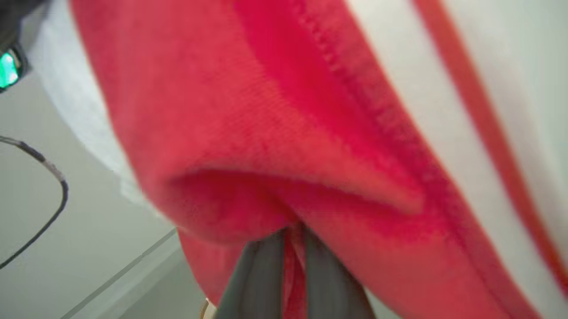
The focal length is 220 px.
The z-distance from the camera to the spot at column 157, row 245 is 0.65 m.
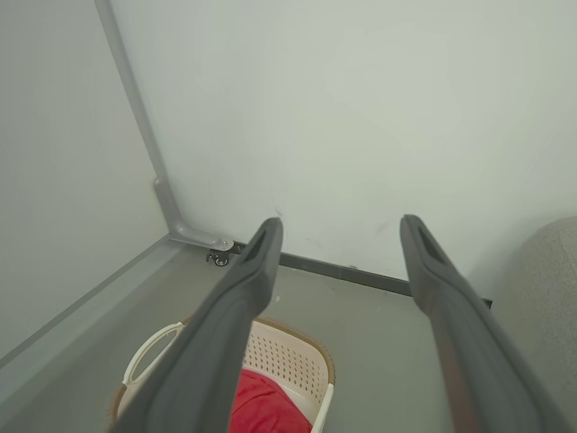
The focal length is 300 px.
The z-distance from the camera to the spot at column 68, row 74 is 0.61 m.
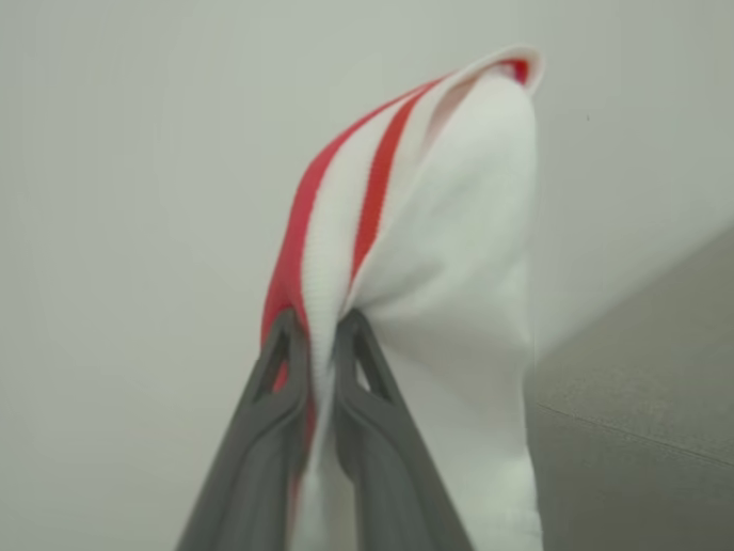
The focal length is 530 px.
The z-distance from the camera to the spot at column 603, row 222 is 0.80 m.
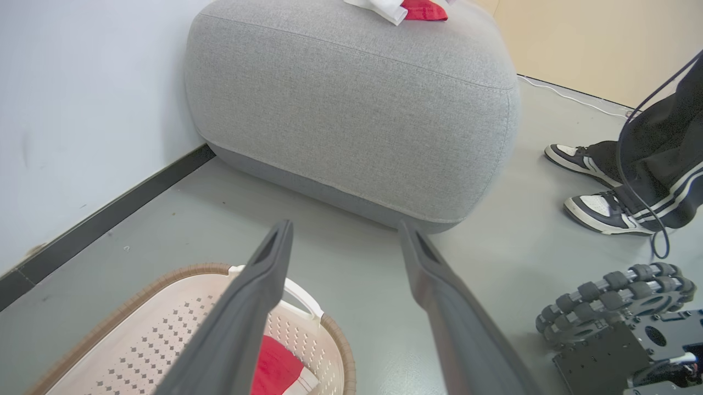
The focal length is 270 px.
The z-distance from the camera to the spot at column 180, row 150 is 0.57 m.
